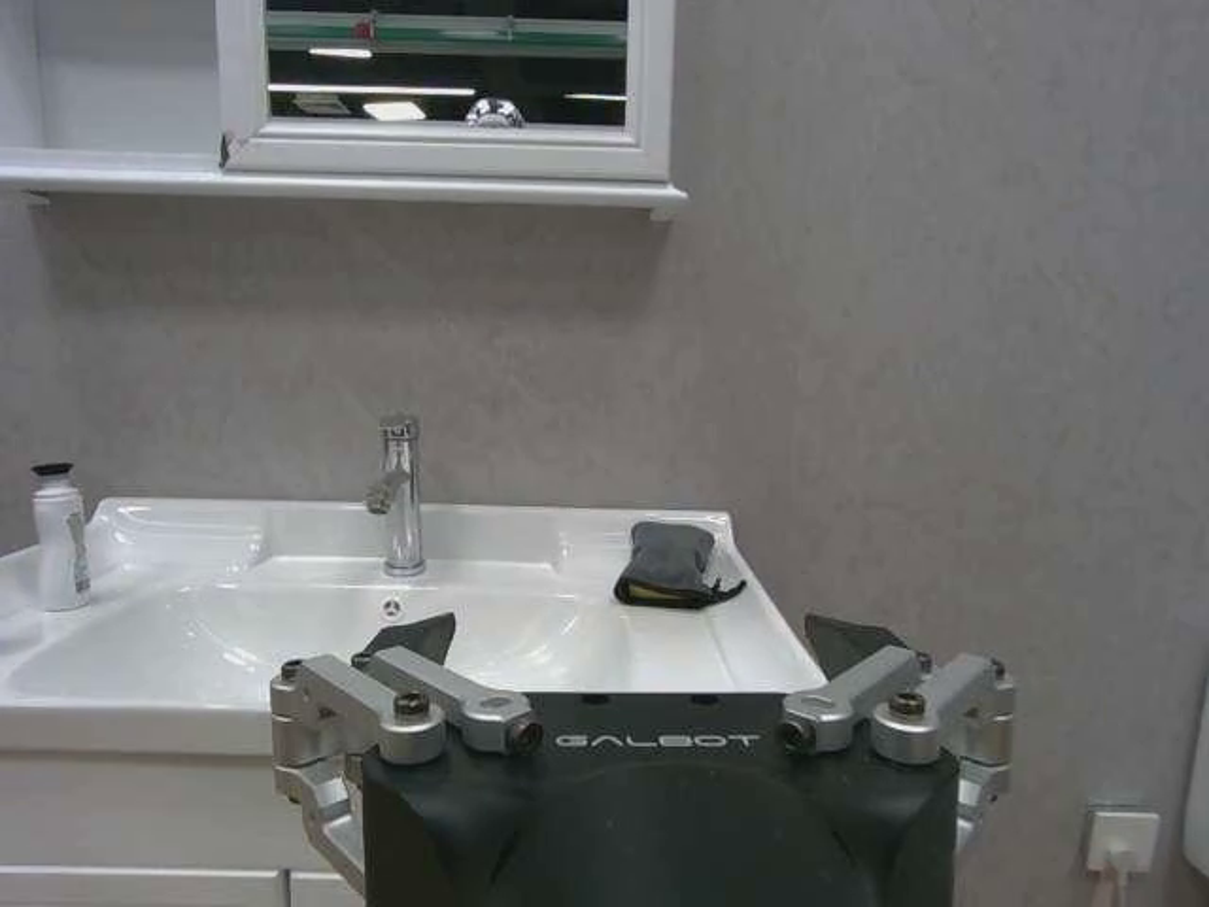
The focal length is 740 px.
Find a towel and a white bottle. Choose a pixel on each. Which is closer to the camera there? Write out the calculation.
Towel: at (669, 564), depth ≈ 81.1 cm
White bottle: at (61, 539), depth ≈ 72.5 cm
Depths: 72.5 < 81.1
Answer: white bottle
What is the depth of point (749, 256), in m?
0.911
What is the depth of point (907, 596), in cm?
98.4
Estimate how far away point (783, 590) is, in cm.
97.9
